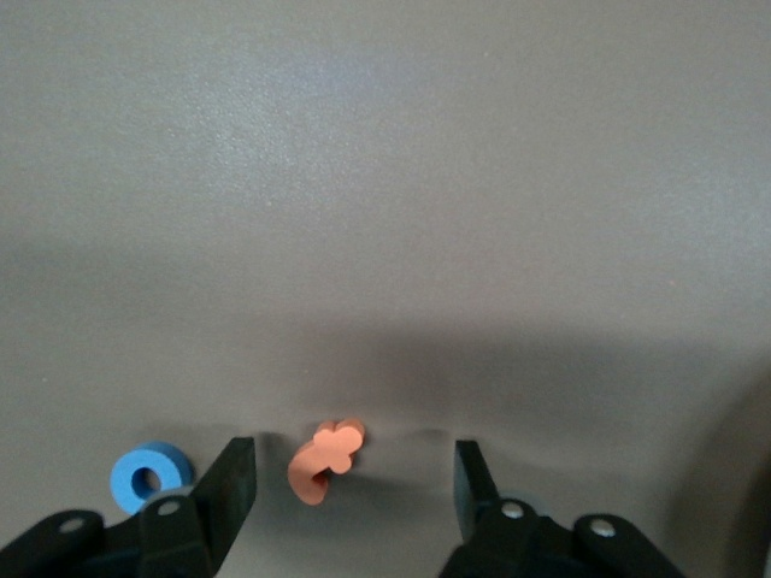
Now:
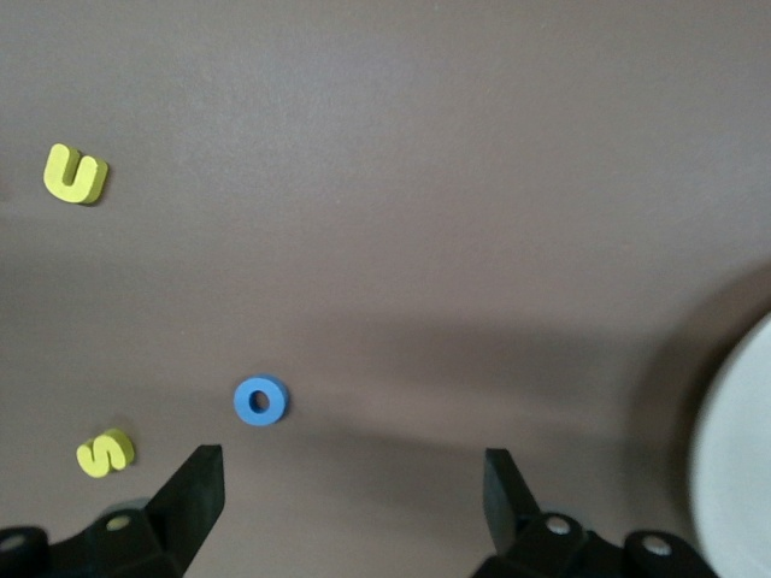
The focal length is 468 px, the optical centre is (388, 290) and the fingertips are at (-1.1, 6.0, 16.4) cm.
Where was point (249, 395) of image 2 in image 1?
[132, 474]
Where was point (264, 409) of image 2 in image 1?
[156, 491]
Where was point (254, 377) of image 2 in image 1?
[140, 448]
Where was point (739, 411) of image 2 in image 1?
out of view
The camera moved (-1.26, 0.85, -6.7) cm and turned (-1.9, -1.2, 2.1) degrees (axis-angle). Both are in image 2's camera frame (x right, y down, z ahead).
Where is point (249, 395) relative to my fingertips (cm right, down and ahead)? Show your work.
In image 1: (132, 474)
Lens distortion: small
Corrected for the turn = (132, 474) rotated by (1.9, 1.2, -2.1) degrees = (154, 463)
Shift in x = 154 - 249 = -95 px
Pixels from centre = 154 - 388 = -234 px
Depth = (focal length · move right - pixels from centre · move ahead) / shift = (468 · (-1.26) - (-234) · (-6.7)) / (-95) = (-589.68 - 1567.8) / (-95) = -2157.48 / (-95) = 22.7 cm
Right of the camera = (x - centre x) · depth / focal length = (249 - 388) · 22.7 / 468 = -6.7 cm
Down from the camera = (y - centre y) · depth / focal length = (395 - 290) · 22.7 / 468 = 5.1 cm
From the fingertips = (right, down, depth) - fingertips = (-6.7, 5.1, 22.7) - (-1.1, 6.0, 16.4) = (-5.6, -0.9, 6.3) cm
Is that point where the fingertips would close? no
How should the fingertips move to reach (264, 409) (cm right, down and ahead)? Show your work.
In image 1: (156, 491)
Lens distortion: small
Corrected for the turn = (156, 491) rotated by (1.9, 1.2, -2.1) degrees = (178, 479)
Shift in x = 178 - 264 = -86 px
Pixels from centre = 178 - 388 = -210 px
Depth = (focal length · move right - pixels from centre · move ahead) / shift = (468 · (-1.26) - (-210) · (-6.7)) / (-86) = (-589.68 - 1407) / (-86) = -1996.68 / (-86) = 23.2 cm
Right of the camera = (x - centre x) · depth / focal length = (264 - 388) · 23.2 / 468 = -6.1 cm
Down from the camera = (y - centre y) · depth / focal length = (409 - 290) · 23.2 / 468 = 5.9 cm
From the fingertips = (right, down, depth) - fingertips = (-6.1, 5.9, 23.2) - (-1.1, 6.0, 16.4) = (-5.0, -0.1, 6.8) cm
Is that point where the fingertips would close? no
